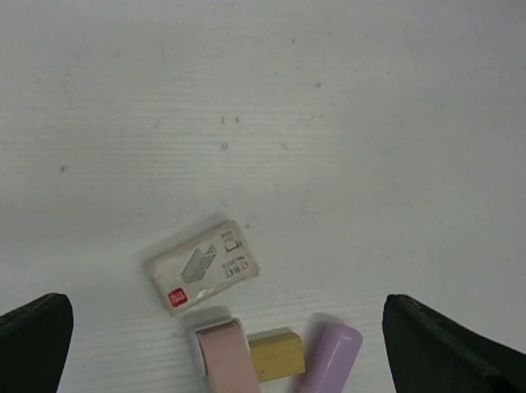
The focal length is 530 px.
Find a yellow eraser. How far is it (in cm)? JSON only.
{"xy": [276, 353], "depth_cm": 29.3}
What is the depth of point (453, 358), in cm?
10.0
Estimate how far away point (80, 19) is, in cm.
25.7
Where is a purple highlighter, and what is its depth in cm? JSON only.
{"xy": [339, 346], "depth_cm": 29.9}
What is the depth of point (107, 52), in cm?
26.2
